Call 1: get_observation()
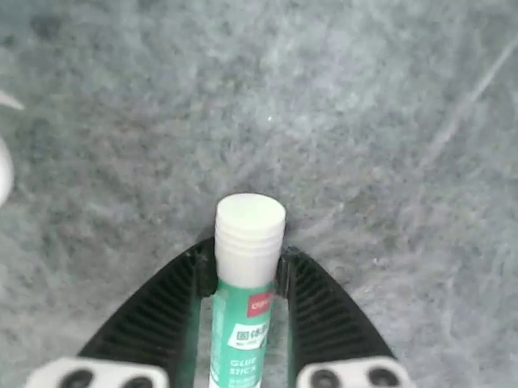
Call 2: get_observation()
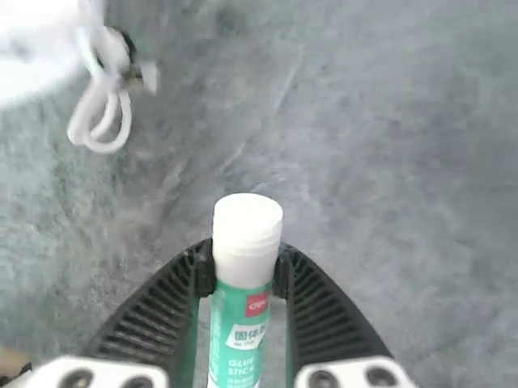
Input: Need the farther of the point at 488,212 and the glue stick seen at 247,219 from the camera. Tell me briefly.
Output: Farther: the point at 488,212
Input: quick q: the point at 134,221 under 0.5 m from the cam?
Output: Yes
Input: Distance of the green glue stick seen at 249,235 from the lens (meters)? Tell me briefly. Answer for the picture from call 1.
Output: Roughly 0.108 m from the viewpoint.
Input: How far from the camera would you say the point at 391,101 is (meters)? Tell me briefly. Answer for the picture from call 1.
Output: Roughly 0.098 m from the viewpoint.
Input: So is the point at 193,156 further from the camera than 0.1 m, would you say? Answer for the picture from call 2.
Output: Yes
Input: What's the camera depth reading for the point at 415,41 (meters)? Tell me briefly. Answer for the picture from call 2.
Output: Maybe 0.251 m.
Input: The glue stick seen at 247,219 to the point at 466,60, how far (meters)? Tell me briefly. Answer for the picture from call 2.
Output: Around 0.221 m.
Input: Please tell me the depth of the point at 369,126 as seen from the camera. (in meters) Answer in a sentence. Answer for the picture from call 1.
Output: It's roughly 0.101 m from the lens.
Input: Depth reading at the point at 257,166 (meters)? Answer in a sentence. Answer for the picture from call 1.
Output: It's about 0.107 m away.
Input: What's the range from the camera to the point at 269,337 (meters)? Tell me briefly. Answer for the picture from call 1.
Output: Looks like 0.133 m.
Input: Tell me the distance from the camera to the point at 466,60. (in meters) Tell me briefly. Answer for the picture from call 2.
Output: 0.252 m or so.
